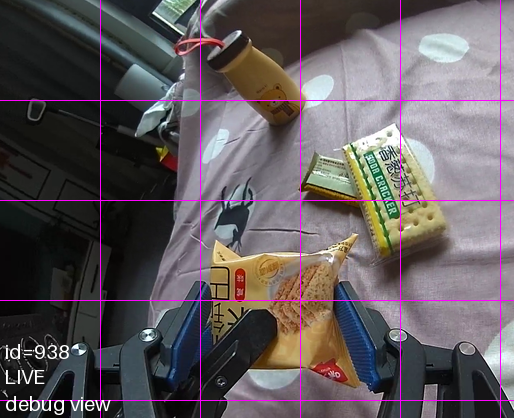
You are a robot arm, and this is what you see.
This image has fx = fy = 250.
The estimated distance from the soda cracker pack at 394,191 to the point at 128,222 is 228.5 centimeters.
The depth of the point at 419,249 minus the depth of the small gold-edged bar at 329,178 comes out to -7.6 centimeters.
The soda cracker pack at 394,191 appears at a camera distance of 16.2 centimeters.
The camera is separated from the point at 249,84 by 28.8 centimeters.
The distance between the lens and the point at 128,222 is 206.8 centimeters.
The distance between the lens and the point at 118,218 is 207.0 centimeters.
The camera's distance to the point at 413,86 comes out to 20.2 centimeters.
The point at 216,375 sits 7.8 centimeters from the camera.
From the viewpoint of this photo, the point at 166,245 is 138.0 centimeters away.
